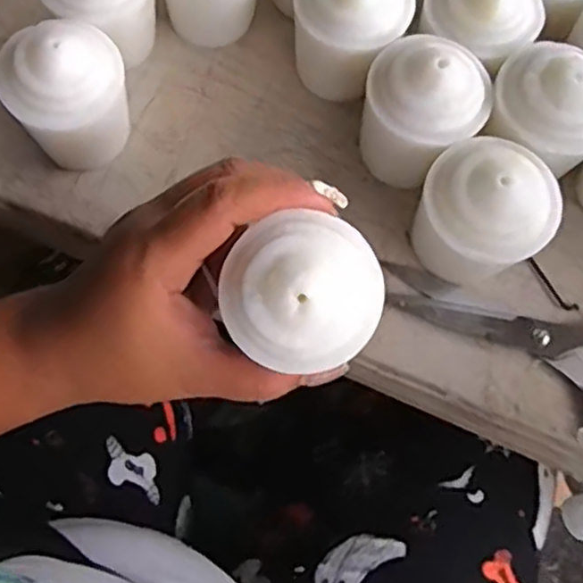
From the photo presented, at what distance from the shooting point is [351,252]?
0.795ft

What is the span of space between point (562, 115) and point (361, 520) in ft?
0.910

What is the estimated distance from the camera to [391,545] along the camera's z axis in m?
0.448

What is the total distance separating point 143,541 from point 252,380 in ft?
0.621

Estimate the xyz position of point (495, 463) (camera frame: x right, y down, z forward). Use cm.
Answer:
(13.1, 10.9, 47.9)

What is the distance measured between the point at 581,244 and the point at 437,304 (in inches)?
3.32

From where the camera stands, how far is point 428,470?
474mm

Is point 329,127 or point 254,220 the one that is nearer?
point 254,220

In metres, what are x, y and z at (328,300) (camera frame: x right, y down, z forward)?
(0.012, 0.002, 0.241)

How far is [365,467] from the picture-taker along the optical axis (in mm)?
488

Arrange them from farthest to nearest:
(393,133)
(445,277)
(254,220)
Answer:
(445,277), (393,133), (254,220)

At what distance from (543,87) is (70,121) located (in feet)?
0.699

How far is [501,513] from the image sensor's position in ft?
1.537

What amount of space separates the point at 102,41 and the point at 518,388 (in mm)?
254

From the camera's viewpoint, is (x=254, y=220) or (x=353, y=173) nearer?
(x=254, y=220)

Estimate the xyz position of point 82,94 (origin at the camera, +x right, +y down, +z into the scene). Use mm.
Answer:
(-94, -89, 304)

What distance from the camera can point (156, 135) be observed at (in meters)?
0.366

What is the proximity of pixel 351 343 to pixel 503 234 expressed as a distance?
89 millimetres

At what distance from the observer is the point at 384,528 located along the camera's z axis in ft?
1.494

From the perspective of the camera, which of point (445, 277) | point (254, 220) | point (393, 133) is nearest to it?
point (254, 220)

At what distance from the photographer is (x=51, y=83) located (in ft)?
0.975

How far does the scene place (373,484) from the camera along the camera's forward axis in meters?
0.476

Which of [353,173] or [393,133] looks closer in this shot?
[393,133]
